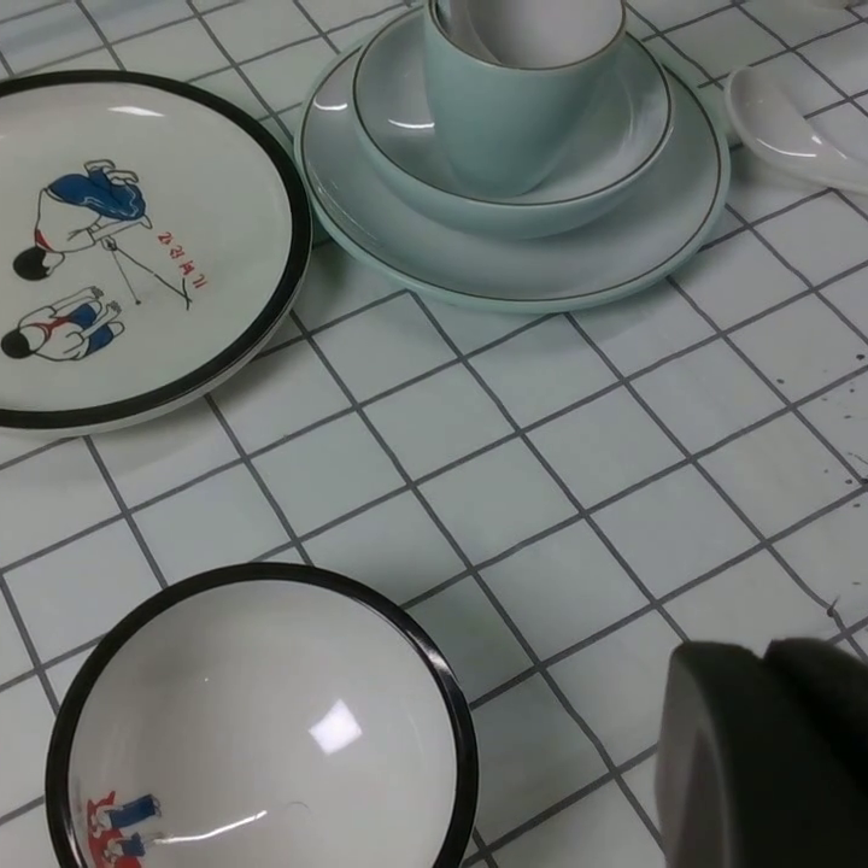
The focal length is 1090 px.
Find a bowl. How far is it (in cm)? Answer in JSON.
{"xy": [262, 737], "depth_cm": 33.4}
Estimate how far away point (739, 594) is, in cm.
37.6
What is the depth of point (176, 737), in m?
0.33
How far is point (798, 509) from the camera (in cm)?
39.4
